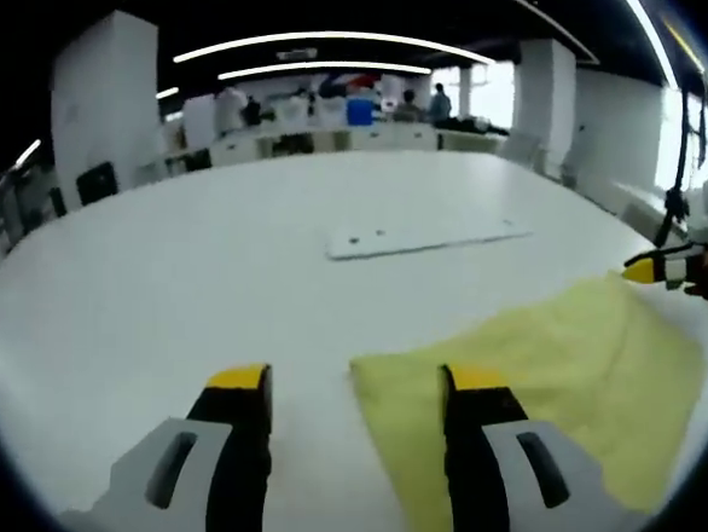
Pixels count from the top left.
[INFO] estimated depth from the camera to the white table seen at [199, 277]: 22.6 cm.
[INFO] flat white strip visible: Yes.
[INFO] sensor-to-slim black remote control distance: Not in this picture.
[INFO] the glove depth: Can't see any glove.
